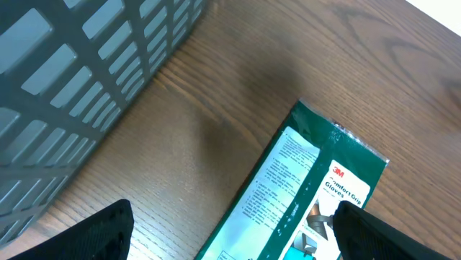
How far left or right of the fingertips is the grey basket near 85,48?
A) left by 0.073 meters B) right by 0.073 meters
A)

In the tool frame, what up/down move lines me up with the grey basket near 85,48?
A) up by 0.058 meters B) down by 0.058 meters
A)

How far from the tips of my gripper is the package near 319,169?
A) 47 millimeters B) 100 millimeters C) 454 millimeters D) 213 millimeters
D)

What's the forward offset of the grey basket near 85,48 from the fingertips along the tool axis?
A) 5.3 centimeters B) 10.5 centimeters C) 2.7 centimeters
A)

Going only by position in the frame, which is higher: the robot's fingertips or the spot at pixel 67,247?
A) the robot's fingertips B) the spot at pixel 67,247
A)

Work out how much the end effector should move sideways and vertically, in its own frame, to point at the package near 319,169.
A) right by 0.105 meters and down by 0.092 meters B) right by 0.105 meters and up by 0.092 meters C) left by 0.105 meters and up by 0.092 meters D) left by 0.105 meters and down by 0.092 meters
A)

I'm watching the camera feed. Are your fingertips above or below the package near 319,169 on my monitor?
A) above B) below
B)

